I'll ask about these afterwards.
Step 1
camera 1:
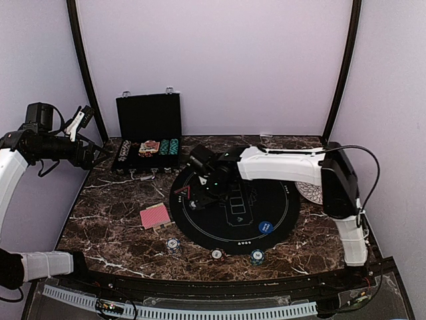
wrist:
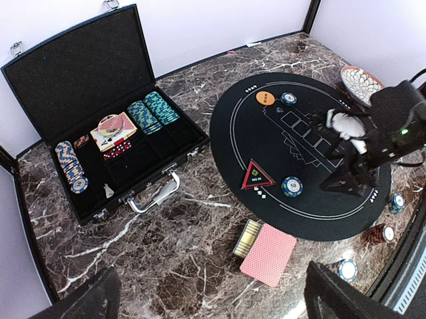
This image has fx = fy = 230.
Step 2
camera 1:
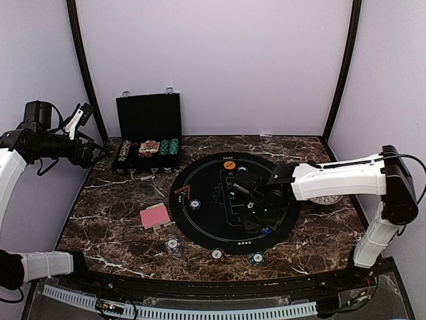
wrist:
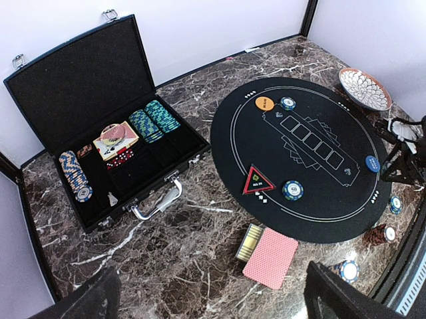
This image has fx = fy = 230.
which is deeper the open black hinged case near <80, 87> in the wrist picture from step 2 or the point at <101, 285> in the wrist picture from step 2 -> The open black hinged case near <80, 87> in the wrist picture from step 2
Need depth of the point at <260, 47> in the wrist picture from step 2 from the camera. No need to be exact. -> 74 cm
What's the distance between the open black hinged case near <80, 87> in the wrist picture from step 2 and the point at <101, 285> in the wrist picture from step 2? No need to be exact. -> 45 cm
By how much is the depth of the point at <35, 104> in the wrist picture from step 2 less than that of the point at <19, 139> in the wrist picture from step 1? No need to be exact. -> 8 cm
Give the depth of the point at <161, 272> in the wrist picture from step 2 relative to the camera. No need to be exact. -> 35 cm
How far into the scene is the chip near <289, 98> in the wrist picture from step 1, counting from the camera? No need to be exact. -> 55 cm
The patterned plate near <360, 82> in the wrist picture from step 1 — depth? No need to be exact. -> 63 cm
